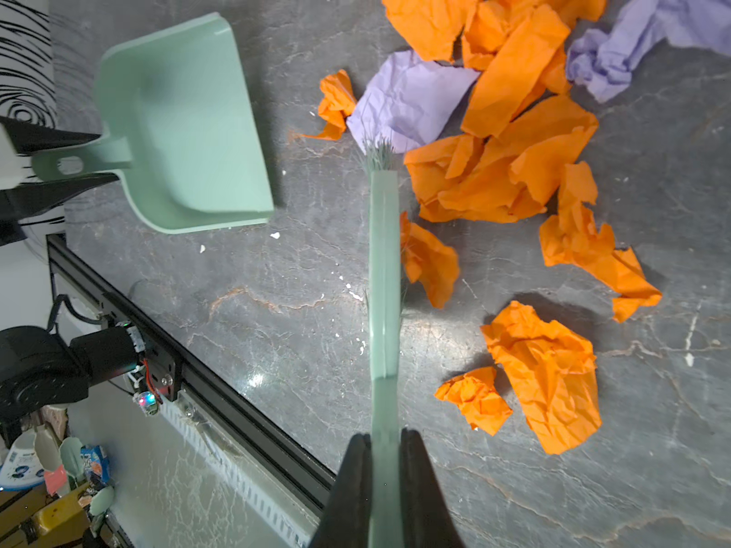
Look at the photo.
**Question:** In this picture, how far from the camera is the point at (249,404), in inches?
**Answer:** The distance from the camera to the point at (249,404) is 14.1in.

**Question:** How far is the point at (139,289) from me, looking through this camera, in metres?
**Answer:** Measured from the camera, the point at (139,289) is 0.449m away.

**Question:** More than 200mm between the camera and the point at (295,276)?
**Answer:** Yes

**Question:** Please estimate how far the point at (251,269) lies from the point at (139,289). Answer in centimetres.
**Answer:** The point at (251,269) and the point at (139,289) sit about 24.3cm from each other.

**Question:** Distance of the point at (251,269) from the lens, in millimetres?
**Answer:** The point at (251,269) is at a depth of 316mm.

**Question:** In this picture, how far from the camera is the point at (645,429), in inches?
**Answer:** The z-distance from the camera to the point at (645,429) is 6.5in.

